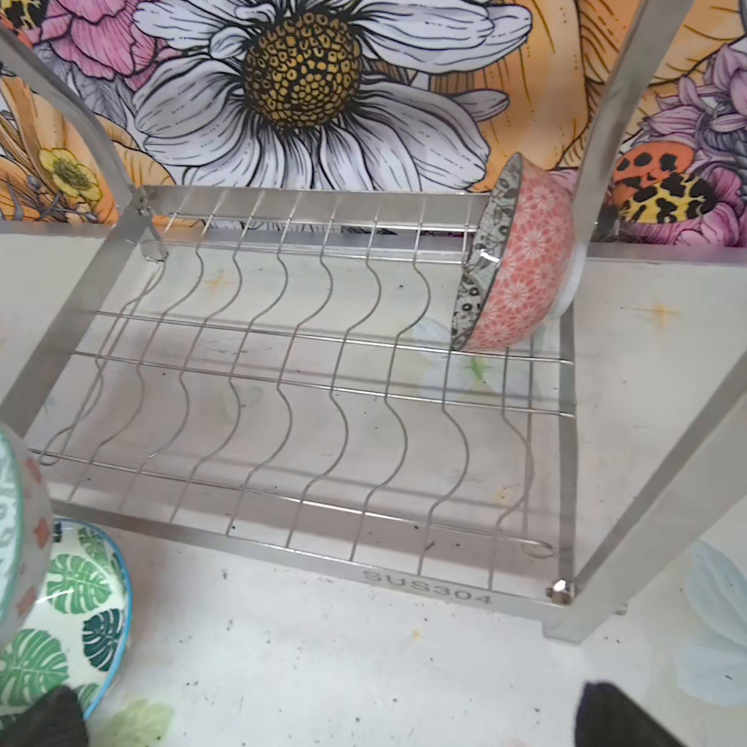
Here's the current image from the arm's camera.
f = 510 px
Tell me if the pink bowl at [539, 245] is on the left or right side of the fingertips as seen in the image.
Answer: Right
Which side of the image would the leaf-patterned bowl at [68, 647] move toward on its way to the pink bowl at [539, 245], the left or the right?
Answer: Right
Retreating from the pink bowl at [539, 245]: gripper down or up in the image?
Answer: Down
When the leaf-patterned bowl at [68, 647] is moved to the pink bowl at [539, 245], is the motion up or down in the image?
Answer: Up
